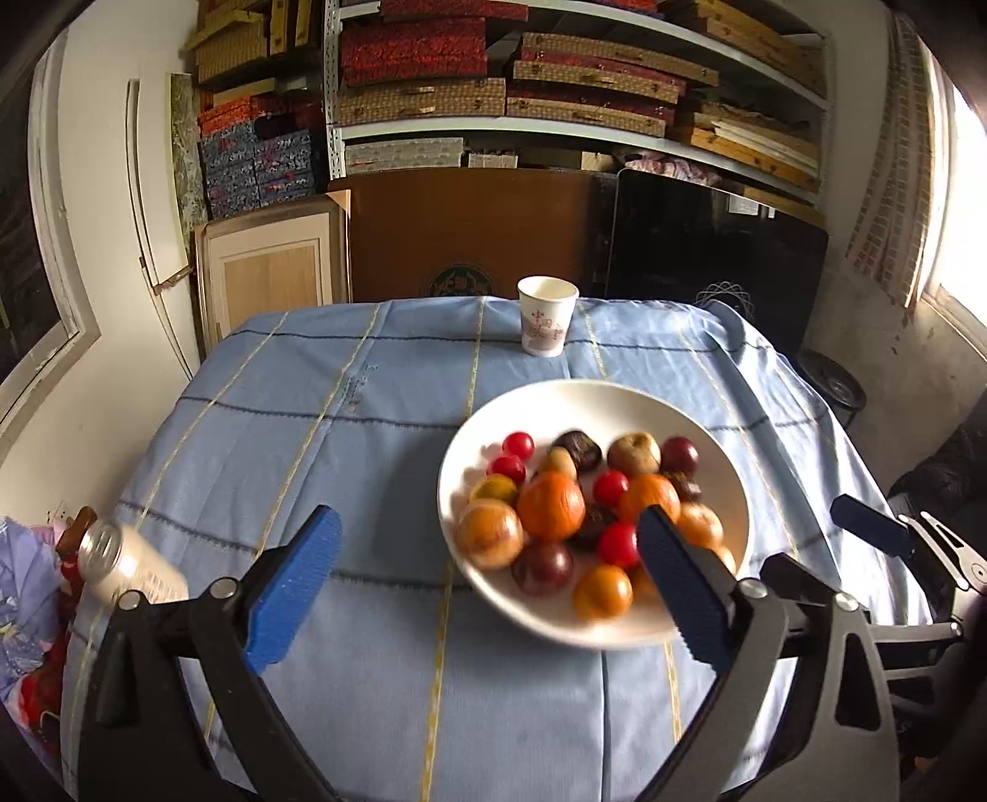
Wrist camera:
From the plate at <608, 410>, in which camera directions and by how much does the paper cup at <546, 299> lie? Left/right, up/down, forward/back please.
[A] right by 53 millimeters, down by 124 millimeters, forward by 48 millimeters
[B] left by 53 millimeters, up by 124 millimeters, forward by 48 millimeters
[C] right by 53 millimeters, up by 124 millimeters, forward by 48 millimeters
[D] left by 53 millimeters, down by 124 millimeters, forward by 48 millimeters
B
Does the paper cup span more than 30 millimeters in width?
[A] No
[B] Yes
B
